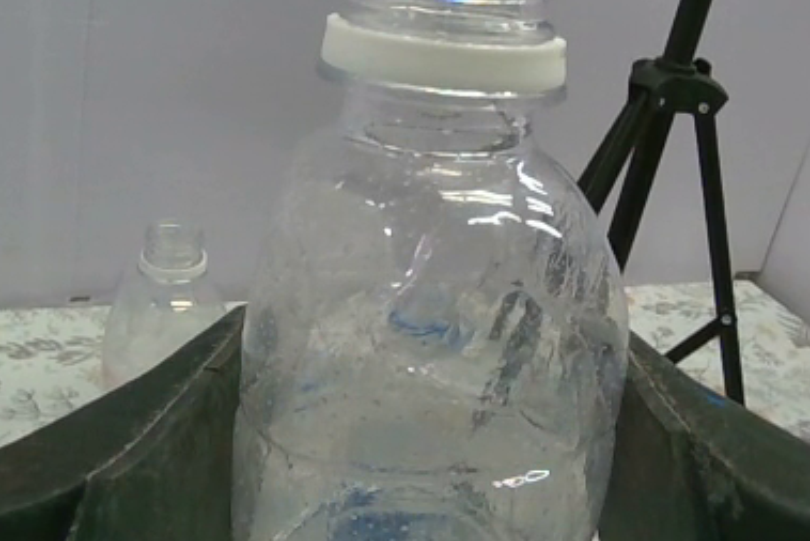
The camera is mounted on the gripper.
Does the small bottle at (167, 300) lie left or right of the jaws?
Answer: Pretty sure it's left.
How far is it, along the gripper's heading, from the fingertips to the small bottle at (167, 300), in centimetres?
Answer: Roughly 14.7 centimetres ahead of the tips.
